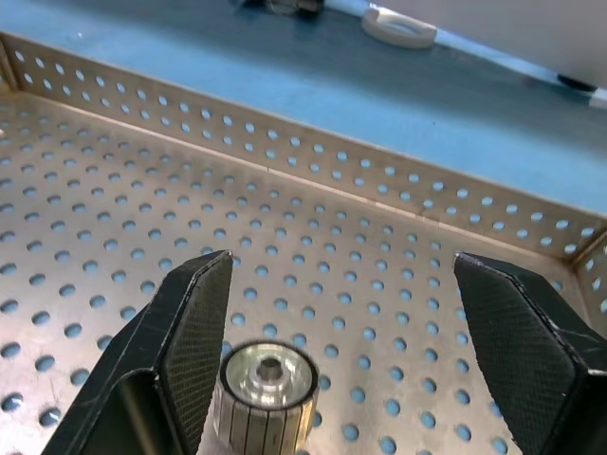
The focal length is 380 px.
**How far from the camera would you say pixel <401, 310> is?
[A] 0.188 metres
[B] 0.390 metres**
A

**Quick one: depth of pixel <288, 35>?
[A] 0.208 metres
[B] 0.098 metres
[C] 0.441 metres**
C

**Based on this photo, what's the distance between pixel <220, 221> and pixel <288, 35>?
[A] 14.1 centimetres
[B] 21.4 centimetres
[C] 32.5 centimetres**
C

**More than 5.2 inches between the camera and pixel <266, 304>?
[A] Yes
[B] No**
A

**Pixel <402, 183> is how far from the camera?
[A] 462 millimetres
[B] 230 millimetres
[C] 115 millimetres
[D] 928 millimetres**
B

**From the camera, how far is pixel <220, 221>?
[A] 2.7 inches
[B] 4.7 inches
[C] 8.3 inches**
C

